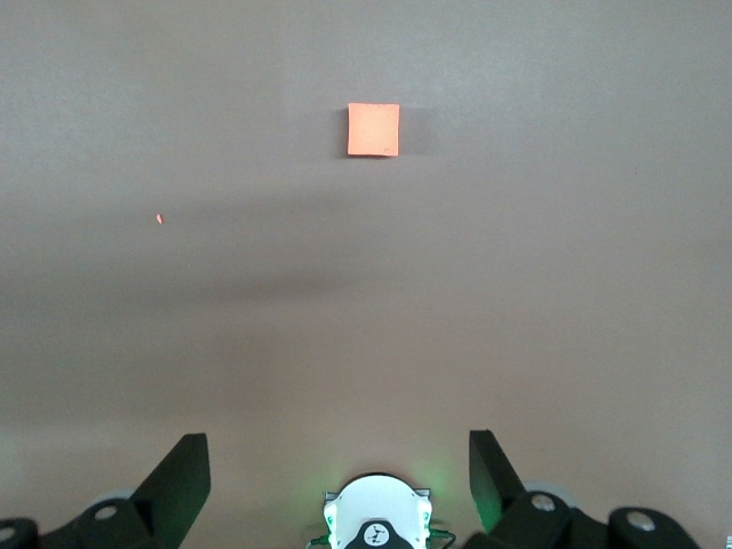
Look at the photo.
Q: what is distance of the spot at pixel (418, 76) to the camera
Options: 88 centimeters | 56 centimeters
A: 56 centimeters
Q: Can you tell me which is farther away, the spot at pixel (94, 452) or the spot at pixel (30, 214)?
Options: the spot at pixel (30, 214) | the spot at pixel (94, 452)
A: the spot at pixel (94, 452)
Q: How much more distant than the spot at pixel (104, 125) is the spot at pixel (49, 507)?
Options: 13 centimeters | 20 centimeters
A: 20 centimeters
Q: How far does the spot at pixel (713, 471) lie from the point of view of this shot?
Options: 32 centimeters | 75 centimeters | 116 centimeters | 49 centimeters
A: 75 centimeters
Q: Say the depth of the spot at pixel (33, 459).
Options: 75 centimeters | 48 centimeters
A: 75 centimeters
